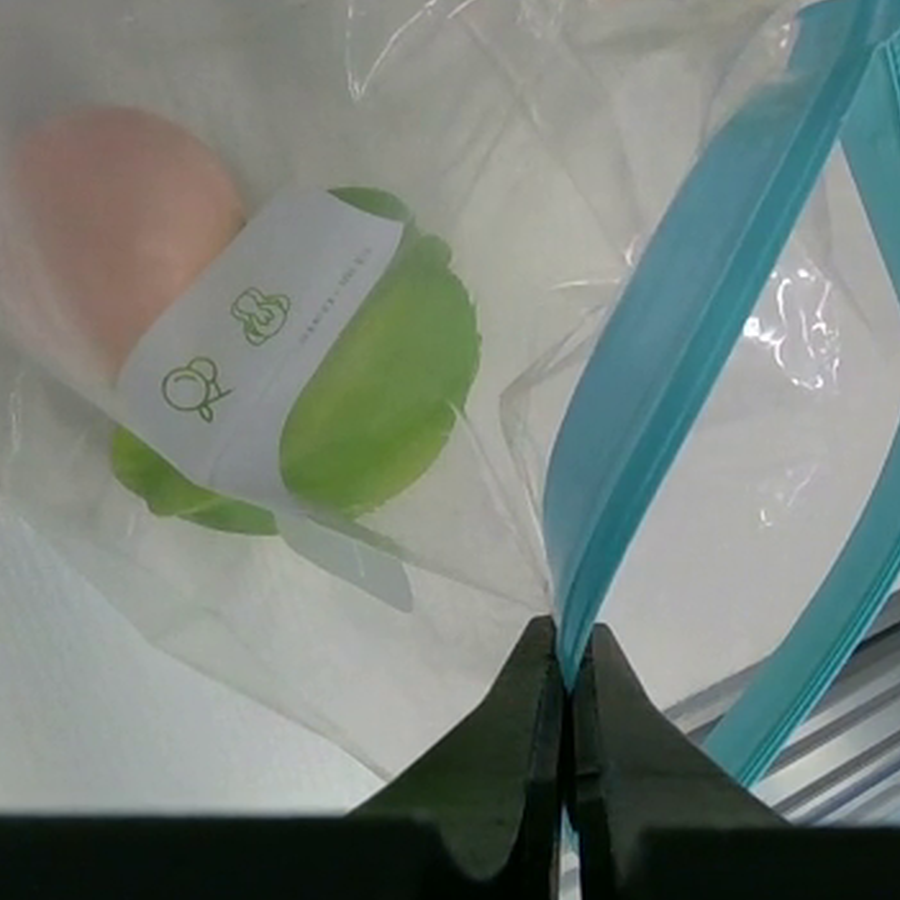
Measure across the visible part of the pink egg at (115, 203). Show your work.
Real size ≈ 5.0 cm
Endpoints: (42, 288), (180, 129)
Apparent size = √((180 - 42)² + (288 - 129)²) = 211 px
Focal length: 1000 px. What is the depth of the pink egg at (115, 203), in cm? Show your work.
Depth = focal length × real size / apparent size = 1000 × 5.0 / 211 = 23.7 cm
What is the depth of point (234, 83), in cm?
24.3
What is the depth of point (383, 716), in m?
0.324
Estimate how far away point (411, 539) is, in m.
0.299
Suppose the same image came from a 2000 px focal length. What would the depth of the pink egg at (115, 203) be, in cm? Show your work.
Depth = focal length × real size / apparent size = 2000 × 5.0 / 211 = 47.4 cm
